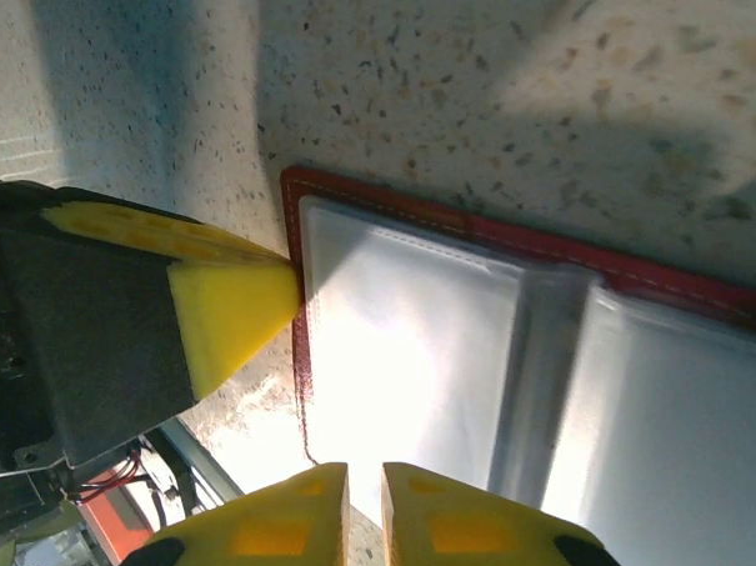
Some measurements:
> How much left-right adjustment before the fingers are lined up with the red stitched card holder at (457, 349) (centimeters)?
2.0 centimeters to the right.
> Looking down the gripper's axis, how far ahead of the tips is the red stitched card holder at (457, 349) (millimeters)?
20 millimeters.
